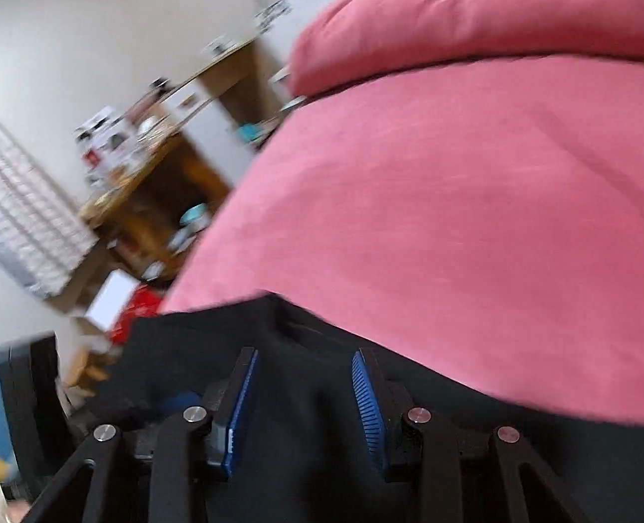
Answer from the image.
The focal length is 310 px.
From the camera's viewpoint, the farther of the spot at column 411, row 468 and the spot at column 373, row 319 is the spot at column 373, row 319.
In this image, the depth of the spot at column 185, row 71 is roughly 174.7 cm.
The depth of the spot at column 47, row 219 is 96.6 cm.
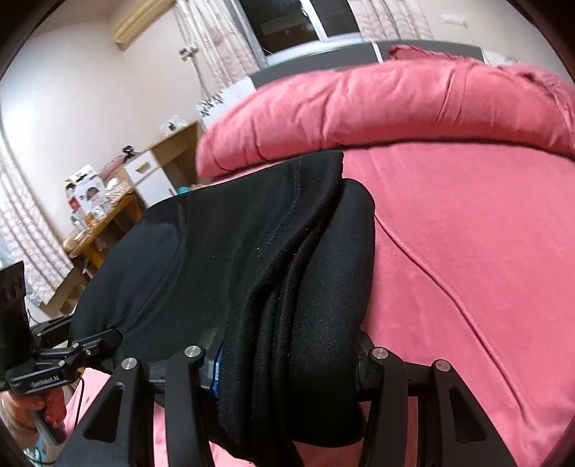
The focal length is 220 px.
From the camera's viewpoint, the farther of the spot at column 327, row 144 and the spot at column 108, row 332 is the spot at column 327, row 144.
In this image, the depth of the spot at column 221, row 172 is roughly 61.6 cm.
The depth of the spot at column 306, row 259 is 10.3 cm.
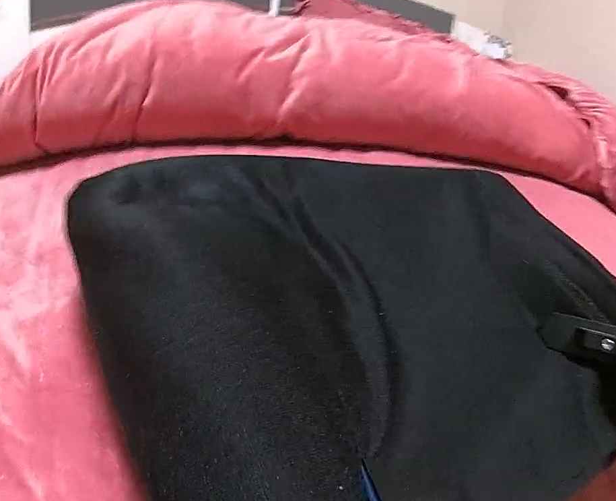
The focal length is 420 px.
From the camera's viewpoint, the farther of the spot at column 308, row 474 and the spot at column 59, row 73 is the spot at column 59, row 73.
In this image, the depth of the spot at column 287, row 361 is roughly 11.6 cm.
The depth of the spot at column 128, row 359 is 11.1 cm.
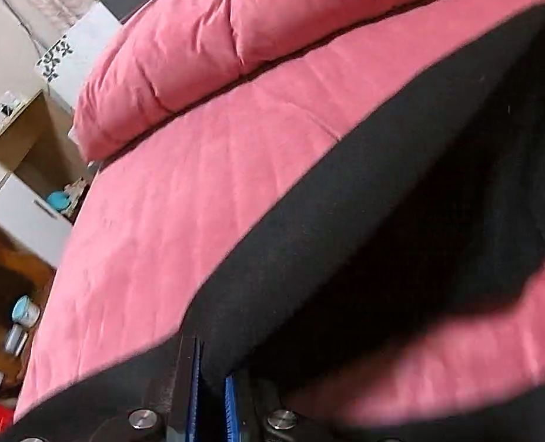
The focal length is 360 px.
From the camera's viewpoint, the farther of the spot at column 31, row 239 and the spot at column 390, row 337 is the spot at column 31, row 239.
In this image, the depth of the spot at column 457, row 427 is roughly 14.8 cm.
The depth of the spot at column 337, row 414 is 19.3 cm.
